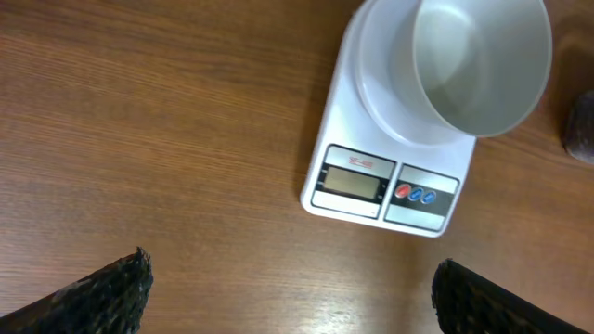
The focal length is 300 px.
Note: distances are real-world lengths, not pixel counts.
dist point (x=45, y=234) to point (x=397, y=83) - 11.2 inches.
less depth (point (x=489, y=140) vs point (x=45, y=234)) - Point (x=45, y=234).
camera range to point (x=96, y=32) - 8.5 inches.
